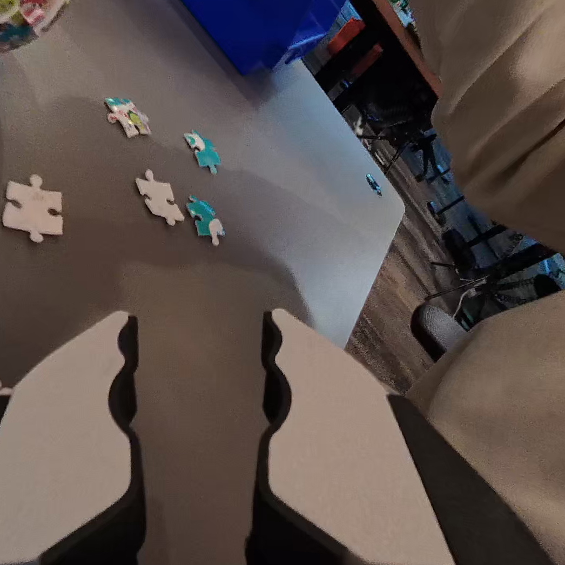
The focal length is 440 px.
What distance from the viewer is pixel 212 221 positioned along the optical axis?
310mm

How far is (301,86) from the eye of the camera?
2.105 feet

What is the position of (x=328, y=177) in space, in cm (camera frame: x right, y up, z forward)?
(4.4, 11.3, 54.1)

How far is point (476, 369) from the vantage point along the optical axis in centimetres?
35.0

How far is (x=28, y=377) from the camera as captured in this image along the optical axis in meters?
0.086

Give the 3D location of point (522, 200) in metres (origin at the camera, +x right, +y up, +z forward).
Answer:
(0.175, 0.056, 0.386)

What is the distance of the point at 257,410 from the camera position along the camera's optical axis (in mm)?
250

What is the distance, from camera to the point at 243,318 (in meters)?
0.286

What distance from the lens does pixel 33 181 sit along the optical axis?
20.7 cm

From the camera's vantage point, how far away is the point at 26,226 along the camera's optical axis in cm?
19.2

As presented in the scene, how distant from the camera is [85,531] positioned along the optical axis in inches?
2.20
